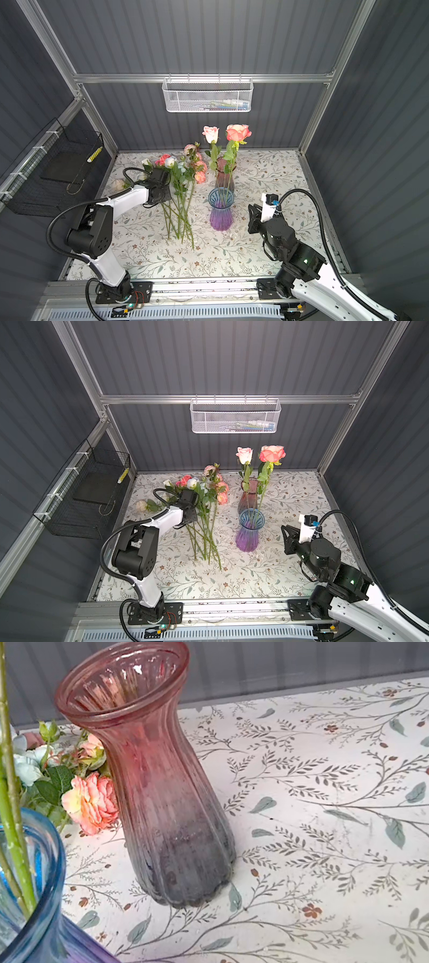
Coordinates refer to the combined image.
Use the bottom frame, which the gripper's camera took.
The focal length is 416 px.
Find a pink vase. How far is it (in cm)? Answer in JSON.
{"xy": [156, 781], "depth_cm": 31.6}
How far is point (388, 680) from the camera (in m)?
0.55
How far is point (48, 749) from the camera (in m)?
0.59
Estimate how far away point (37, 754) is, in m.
0.58
